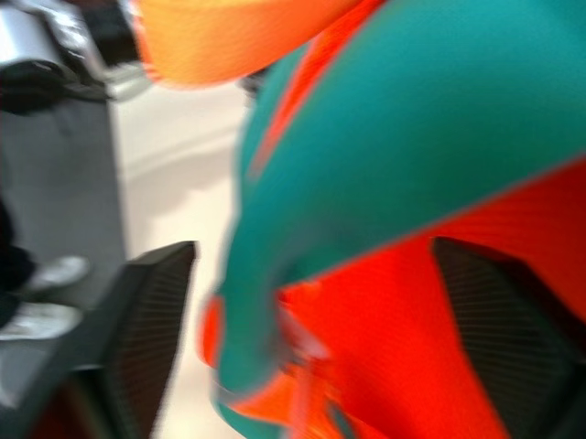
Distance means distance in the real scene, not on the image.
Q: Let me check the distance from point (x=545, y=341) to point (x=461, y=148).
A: ~39 mm
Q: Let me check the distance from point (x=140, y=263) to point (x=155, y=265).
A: ~4 mm
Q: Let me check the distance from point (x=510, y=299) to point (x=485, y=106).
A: ~39 mm
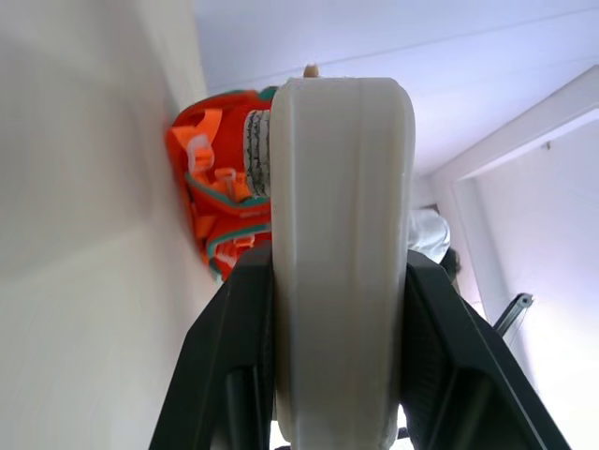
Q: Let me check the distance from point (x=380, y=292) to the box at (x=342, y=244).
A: ~11 mm
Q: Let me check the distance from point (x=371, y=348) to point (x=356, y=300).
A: ~10 mm
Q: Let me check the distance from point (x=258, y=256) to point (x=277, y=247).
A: ~10 mm
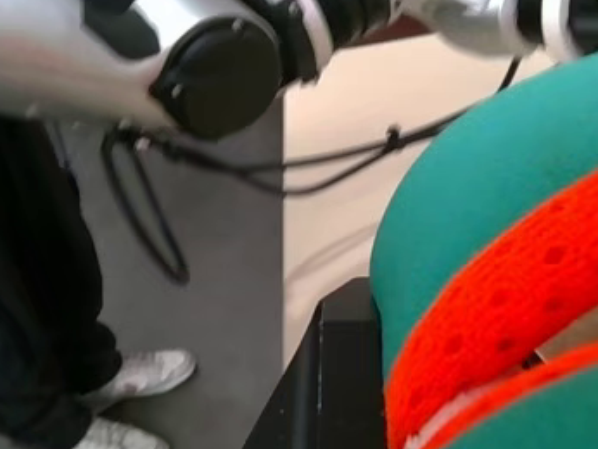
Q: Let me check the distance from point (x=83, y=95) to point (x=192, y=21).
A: ~55 mm
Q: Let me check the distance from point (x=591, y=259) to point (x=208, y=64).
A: ~262 mm
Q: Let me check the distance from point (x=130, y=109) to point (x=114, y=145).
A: ~35 mm
